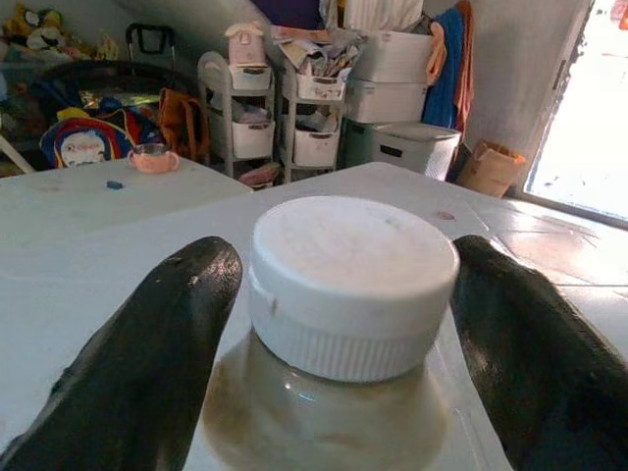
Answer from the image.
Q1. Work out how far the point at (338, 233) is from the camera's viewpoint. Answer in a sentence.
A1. The depth is 3.0 inches.

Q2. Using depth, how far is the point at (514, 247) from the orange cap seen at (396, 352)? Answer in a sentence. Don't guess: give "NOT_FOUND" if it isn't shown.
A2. NOT_FOUND

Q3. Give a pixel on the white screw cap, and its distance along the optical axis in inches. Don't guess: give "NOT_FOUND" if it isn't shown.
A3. (351, 280), 2.5 inches

